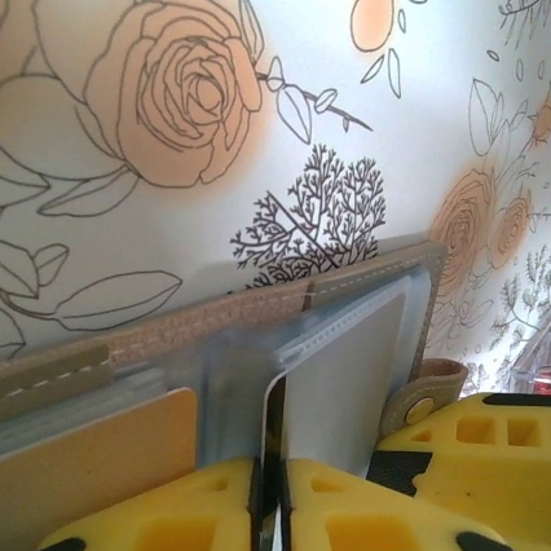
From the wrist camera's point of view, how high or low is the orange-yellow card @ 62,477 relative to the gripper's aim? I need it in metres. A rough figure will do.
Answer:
0.02 m up.
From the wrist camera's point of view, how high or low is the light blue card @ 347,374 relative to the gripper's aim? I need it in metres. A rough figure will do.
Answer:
0.01 m up.
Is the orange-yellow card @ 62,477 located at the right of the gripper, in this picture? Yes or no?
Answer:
No.
